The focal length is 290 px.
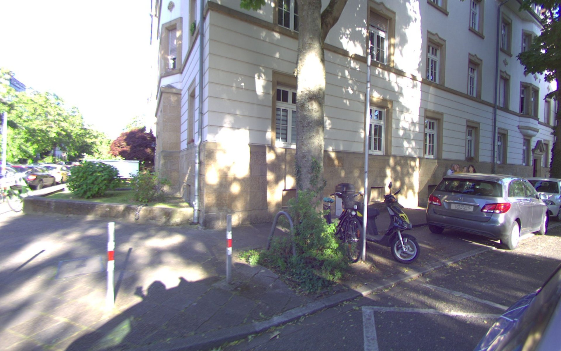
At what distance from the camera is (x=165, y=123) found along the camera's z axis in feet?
36.8

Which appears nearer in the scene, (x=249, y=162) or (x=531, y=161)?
(x=249, y=162)

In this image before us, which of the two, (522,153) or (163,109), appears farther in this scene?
(522,153)

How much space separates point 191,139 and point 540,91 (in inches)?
909

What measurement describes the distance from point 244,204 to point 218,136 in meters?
1.74

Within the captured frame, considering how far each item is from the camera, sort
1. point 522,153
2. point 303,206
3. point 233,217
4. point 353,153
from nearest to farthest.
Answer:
point 303,206 → point 233,217 → point 353,153 → point 522,153

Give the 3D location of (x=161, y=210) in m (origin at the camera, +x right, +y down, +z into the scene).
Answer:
(-2.82, 0.89, 7.10)

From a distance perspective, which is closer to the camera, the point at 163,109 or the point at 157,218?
the point at 157,218

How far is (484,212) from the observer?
620 centimetres

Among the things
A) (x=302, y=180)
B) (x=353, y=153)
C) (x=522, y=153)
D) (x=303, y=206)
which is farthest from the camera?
(x=522, y=153)

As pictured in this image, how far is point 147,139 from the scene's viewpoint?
64.9 ft

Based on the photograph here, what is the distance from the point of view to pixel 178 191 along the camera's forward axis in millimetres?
11399

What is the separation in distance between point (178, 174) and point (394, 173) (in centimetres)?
825

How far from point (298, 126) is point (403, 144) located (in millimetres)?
7779

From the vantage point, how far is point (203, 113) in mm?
7268

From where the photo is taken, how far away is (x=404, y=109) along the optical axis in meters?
11.2

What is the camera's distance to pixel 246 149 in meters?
7.32

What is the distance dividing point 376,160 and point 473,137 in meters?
8.36

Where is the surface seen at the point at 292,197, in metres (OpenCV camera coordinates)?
(0.24, 0.36, 4.33)

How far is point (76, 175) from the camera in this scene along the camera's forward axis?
31.5 feet

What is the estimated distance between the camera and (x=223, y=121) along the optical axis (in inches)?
276

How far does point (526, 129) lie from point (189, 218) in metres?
21.5

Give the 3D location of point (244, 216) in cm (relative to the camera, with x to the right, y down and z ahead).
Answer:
(-81, 107, 731)
